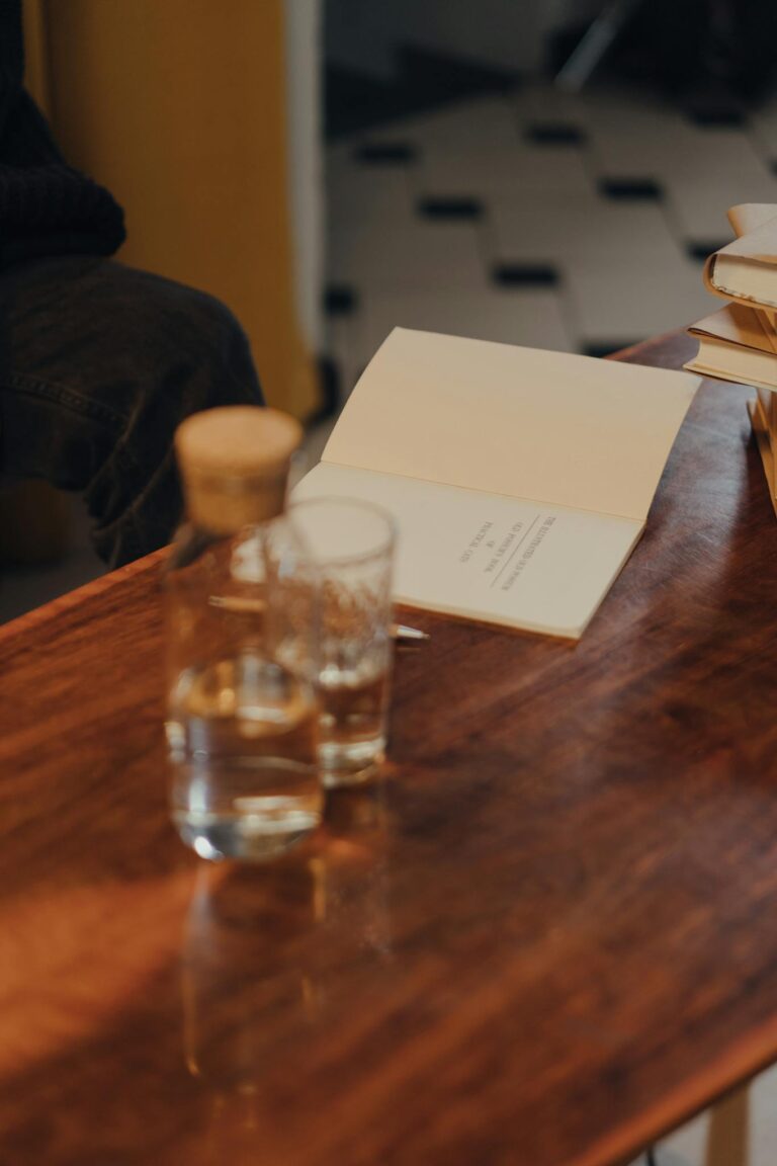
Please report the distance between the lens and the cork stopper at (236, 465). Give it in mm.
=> Around 992 millimeters
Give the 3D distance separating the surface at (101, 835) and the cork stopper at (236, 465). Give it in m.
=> Around 0.27 meters
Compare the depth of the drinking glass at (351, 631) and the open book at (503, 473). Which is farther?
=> The open book
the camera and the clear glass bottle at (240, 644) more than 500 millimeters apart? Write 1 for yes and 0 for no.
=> 1
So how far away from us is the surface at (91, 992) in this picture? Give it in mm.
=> Around 1057 millimeters
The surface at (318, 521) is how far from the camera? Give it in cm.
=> Around 119 centimeters
